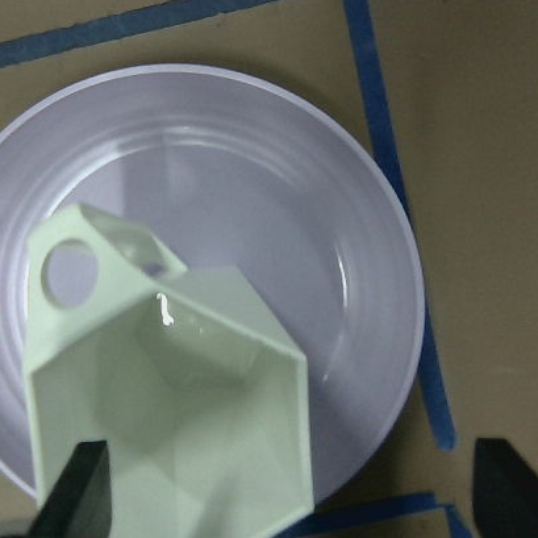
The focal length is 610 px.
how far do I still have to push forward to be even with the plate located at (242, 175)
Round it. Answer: About 4 inches
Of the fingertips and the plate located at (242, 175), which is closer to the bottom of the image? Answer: The fingertips
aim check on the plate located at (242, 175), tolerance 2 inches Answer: No
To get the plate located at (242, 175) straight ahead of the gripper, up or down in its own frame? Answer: Up
